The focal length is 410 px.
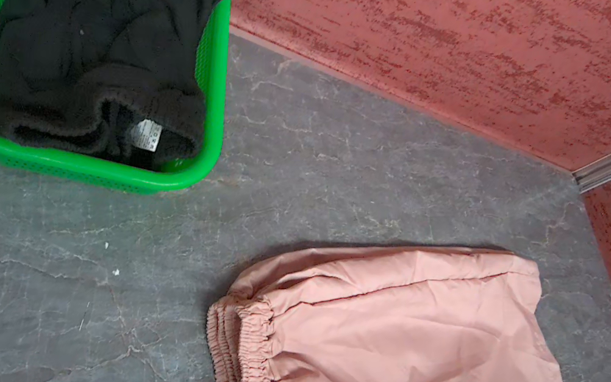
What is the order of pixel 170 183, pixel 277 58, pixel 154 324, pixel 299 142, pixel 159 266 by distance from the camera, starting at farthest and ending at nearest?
pixel 277 58 > pixel 299 142 > pixel 159 266 > pixel 154 324 > pixel 170 183

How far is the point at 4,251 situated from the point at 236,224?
249 millimetres

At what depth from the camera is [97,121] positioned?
0.343 metres

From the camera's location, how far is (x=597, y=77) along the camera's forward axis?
770 mm

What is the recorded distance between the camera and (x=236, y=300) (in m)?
0.425

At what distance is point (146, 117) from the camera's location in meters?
0.365

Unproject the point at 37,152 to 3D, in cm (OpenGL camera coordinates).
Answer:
(-22.7, 3.0, -31.7)

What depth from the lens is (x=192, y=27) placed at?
494 millimetres

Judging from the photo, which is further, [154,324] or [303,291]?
[303,291]

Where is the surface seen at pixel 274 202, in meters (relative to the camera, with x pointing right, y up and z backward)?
(-0.046, -0.013, -0.546)

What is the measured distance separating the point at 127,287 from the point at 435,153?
0.563 metres

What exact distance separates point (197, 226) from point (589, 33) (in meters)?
0.652

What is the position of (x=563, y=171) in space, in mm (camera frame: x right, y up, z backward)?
(525, 40, -953)

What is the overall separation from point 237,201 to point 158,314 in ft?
0.541

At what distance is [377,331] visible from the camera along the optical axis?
0.529 m

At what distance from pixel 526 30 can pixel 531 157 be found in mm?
310

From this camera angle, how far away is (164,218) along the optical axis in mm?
458

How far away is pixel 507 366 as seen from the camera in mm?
613

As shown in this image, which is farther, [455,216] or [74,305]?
[455,216]

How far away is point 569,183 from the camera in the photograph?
94.5 cm

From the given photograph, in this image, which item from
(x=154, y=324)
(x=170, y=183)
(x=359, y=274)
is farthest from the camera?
(x=359, y=274)

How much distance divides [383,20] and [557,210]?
1.629ft

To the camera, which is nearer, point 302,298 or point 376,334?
point 302,298
